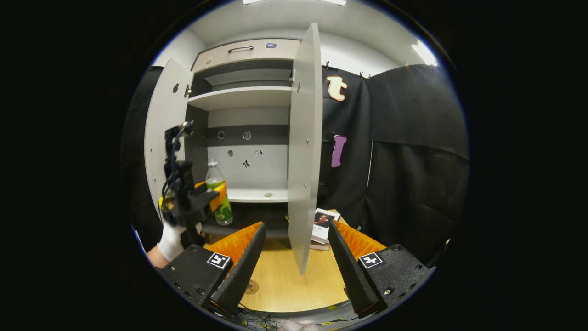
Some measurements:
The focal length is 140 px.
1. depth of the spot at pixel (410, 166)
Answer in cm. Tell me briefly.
Approximately 71.4 cm.
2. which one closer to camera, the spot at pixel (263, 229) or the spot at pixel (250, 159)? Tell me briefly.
The spot at pixel (263, 229) is closer.
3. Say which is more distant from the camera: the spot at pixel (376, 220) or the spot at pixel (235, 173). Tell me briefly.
Farther: the spot at pixel (376, 220)
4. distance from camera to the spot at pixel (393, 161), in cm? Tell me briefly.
Approximately 87.4 cm.
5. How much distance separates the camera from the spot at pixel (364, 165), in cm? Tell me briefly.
Approximately 114.6 cm.
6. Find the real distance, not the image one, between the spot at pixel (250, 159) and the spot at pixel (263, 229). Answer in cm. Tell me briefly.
My estimate is 64.5 cm.
